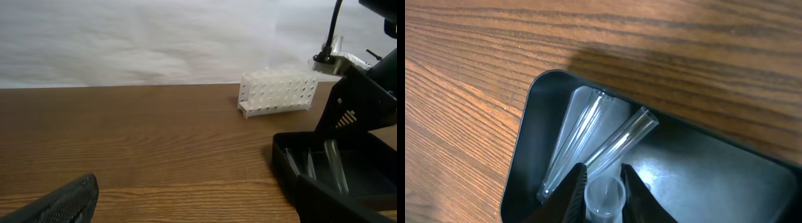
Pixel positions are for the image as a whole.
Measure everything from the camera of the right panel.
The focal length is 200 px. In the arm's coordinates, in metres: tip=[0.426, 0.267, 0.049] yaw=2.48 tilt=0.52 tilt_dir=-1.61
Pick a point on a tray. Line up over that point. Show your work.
Tray: pixel (529, 118)
Where the gripper would land: (628, 146)
Offset right in the image ≈ -0.063 m
Offset up in the image ≈ 0.023 m
Image right, in the arm's axes = (cos(yaw), sin(yaw)) = (cos(2.48), sin(2.48)) = (-0.789, 0.614)
Image up, in the arm's axes = (-sin(yaw), cos(yaw)) = (-0.614, -0.789)
Move = offset right × image right + offset up × image up = -0.063 × (-0.789, 0.614) + 0.023 × (-0.614, -0.789) = (0.036, -0.057) m
New position = tip + move = (0.426, 0.267) + (0.036, -0.057) = (0.462, 0.210) m
Distance to move = √(0.036² + (-0.057)²) = 0.067 m
Already lined up (within 0.02 m)? 0.067 ≥ 0.02, so no
